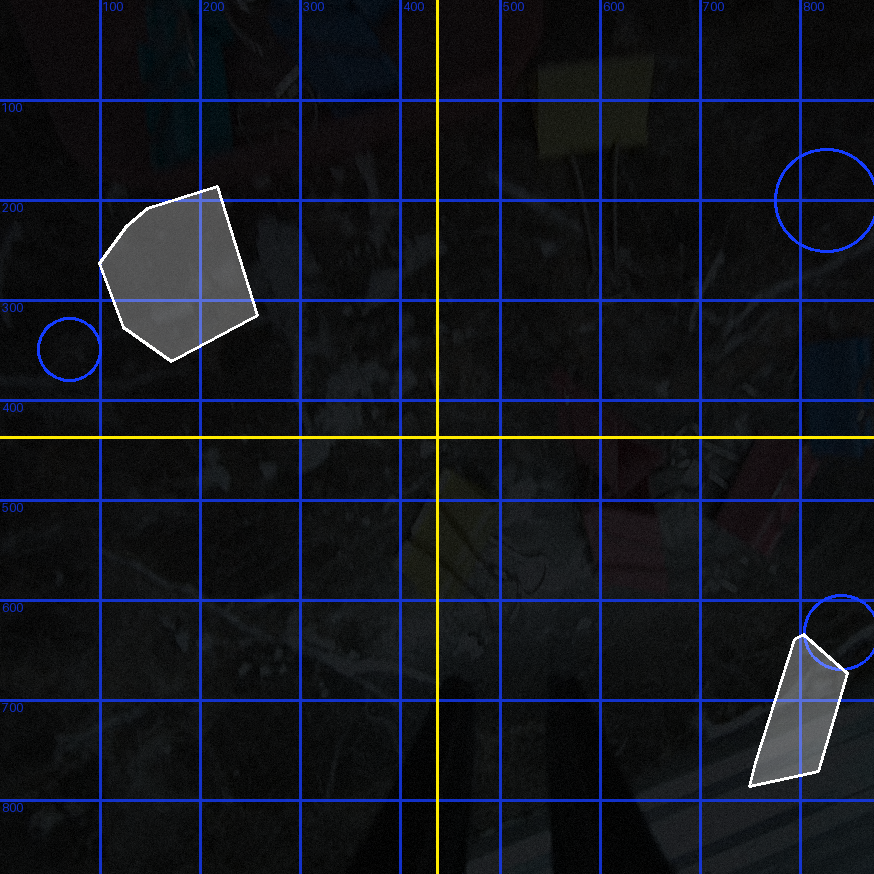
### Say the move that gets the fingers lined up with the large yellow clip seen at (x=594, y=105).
right by 37 millimeters, then up by 99 millimeters

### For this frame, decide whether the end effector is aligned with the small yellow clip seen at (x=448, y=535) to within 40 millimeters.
no

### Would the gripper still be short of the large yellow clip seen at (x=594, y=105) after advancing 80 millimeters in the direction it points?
yes

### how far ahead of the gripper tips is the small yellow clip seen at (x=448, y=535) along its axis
roughly 125 millimeters

